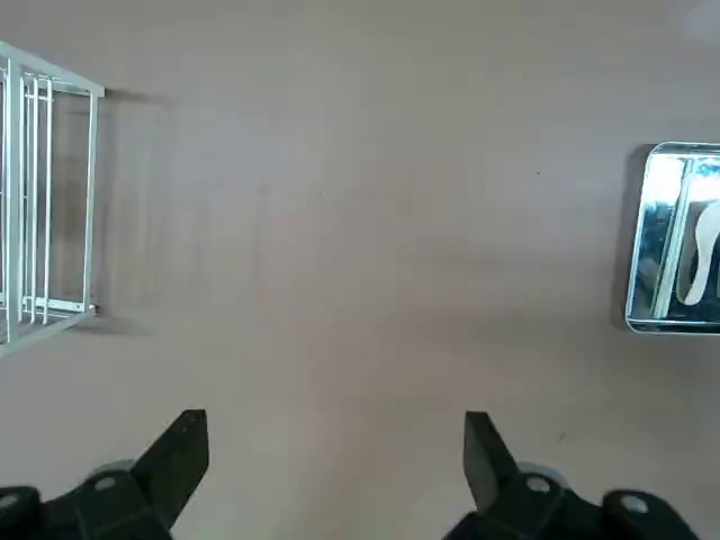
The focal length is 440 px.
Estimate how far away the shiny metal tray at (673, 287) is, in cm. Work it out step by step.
Actual span ~ 26.8 cm
Edge pixels: (672, 142), (672, 332)
Span in the image = 332 - 142 = 190 px
Depth = focal length * actual span / span in the image = 440 * 26.8 / 190 = 62.1 cm
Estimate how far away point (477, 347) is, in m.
0.64
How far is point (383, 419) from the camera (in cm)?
65.1
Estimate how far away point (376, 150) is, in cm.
59.3
